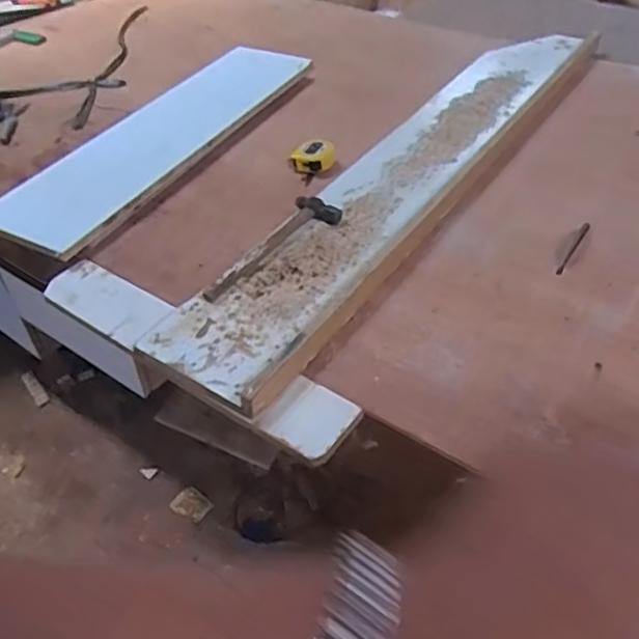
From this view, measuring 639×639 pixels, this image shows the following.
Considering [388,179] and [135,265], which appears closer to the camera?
[135,265]

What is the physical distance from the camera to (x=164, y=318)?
919 millimetres

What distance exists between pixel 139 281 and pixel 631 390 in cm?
72.4

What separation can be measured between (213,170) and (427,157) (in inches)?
16.50

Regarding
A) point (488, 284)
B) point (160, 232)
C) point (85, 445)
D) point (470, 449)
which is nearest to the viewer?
point (470, 449)

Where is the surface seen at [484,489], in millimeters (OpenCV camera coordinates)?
(203, 208, 776)

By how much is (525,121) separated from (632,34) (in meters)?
0.592

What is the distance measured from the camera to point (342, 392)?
0.839m

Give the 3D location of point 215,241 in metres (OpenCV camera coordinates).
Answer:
(-0.178, -0.134, 1.080)

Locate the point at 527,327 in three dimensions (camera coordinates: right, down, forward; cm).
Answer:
(29.9, 1.1, 90.8)

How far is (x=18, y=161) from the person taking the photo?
129.6 cm

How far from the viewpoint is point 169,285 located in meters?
0.981

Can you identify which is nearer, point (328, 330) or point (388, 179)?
point (328, 330)

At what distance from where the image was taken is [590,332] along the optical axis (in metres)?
0.891

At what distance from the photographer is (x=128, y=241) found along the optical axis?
106.6 centimetres

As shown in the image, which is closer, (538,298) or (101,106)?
(538,298)

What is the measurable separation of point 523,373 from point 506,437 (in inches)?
4.00

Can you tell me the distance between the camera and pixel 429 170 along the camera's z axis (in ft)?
3.848

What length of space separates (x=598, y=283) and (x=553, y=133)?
0.436m

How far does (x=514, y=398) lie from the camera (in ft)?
2.698

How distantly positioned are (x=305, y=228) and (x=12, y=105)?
86.1cm

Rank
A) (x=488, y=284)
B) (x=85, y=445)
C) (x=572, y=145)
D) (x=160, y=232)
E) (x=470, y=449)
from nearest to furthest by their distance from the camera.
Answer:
(x=470, y=449), (x=488, y=284), (x=160, y=232), (x=572, y=145), (x=85, y=445)

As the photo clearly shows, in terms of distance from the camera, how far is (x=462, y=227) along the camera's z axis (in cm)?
105.6
